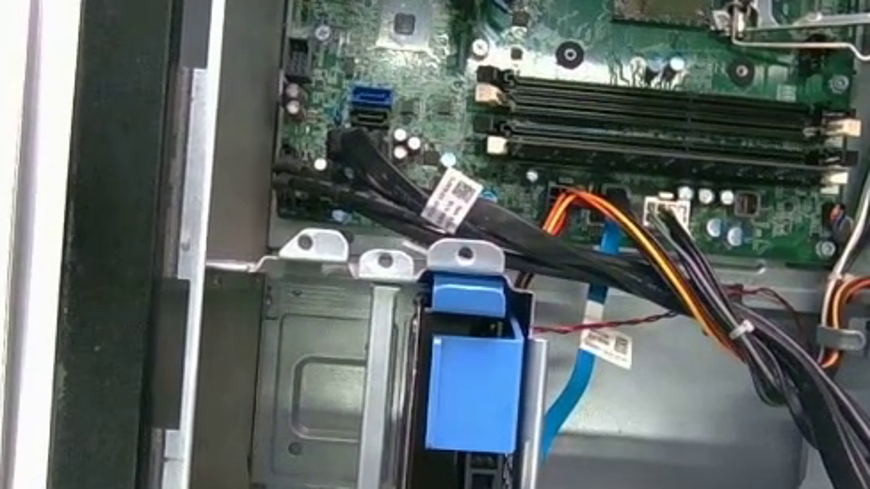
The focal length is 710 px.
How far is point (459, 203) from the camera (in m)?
0.232
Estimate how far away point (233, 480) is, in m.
0.273
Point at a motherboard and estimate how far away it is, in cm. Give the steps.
Location: (520, 16)
Edges: (287, 23), (852, 61)
Size in pixels = √((852 - 287)² + (61 - 23)²) = 566 px
Actual size ≈ 24.7 cm
Distance = focal length × actual size / size in pixels = 710 × 24.7 / 566 = 31.0 cm
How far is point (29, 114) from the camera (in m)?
0.315
